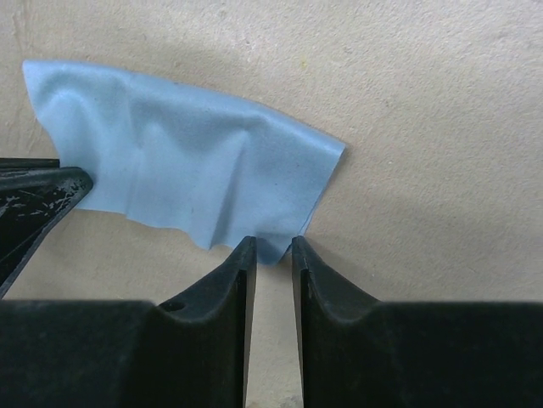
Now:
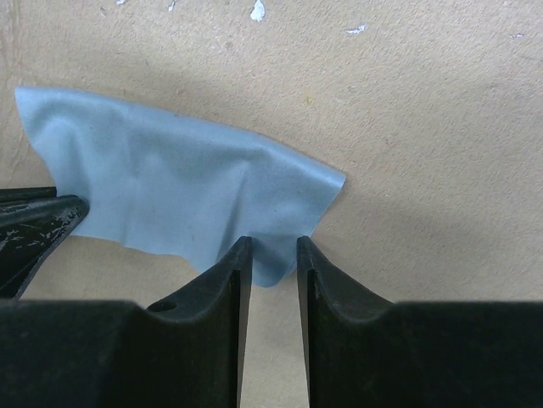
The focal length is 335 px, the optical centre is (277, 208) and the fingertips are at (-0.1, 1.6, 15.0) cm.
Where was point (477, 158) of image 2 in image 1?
[487, 118]
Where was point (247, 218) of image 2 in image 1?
[246, 192]
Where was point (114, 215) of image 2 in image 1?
[119, 188]
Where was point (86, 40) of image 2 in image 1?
[88, 19]
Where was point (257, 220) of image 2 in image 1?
[257, 194]
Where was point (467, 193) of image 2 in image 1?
[479, 157]
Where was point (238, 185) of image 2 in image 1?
[237, 156]
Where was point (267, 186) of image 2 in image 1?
[266, 157]
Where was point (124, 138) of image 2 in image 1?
[127, 108]
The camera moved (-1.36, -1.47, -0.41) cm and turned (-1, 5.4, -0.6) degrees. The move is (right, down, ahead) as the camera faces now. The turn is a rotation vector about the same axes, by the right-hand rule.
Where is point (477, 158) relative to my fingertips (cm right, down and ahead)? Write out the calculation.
Same point in image 1: (487, 118)
Lens distortion: small
Corrected for the turn = (487, 118) rotated by (1, -5.4, 0.6) degrees = (447, 119)
Disparity in y = 119 - 158 = -39 px
Pixels from centre = 119 - 208 = -89 px
Depth = (focal length · move down - pixels from centre · move ahead) / disparity = (335 · (-1.47) - (-89) · (-0.41)) / (-39) = (-492.45 - 36.49) / (-39) = -528.94 / (-39) = 13.6 cm
Right of the camera = (x - centre x) · depth / focal length = (477 - 277) · 13.6 / 335 = 8.1 cm
Down from the camera = (y - centre y) · depth / focal length = (158 - 208) · 13.6 / 335 = -2.0 cm
From the fingertips = (right, down, depth) - fingertips = (8.1, -2.0, 13.6) - (-0.1, 1.6, 15.0) = (8.2, -3.6, -1.4) cm
Would closing now pinch that exact spot? no
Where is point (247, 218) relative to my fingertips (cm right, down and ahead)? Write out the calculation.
Same point in image 1: (246, 192)
Lens distortion: small
Corrected for the turn = (246, 192) rotated by (1, -5.4, 0.6) degrees = (214, 185)
Disparity in x = 214 - 247 = -33 px
Pixels from centre = 214 - 277 = -63 px
Depth = (focal length · move right - pixels from centre · move ahead) / disparity = (335 · (-1.36) - (-63) · (-0.41)) / (-33) = (-455.6 - 25.83) / (-33) = -481.43 / (-33) = 14.6 cm
Right of the camera = (x - centre x) · depth / focal length = (247 - 277) · 14.6 / 335 = -1.3 cm
Down from the camera = (y - centre y) · depth / focal length = (218 - 208) · 14.6 / 335 = 0.4 cm
From the fingertips = (right, down, depth) - fingertips = (-1.3, 0.4, 14.6) - (-0.1, 1.6, 15.0) = (-1.2, -1.2, -0.4) cm
Would closing now pinch that exact spot? maybe
